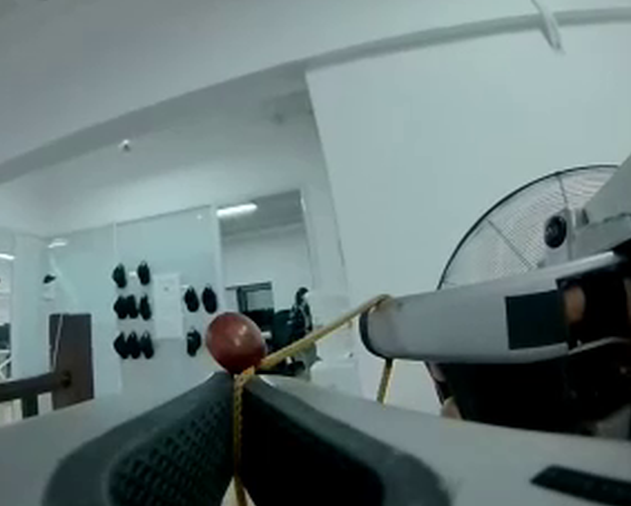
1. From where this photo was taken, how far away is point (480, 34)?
121.1 cm
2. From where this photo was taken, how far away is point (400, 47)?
123.5 cm
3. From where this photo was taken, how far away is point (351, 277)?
116.3 cm
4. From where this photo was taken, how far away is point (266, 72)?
125.1 cm
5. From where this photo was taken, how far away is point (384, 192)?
118.4 cm
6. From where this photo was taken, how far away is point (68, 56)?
139.9 cm
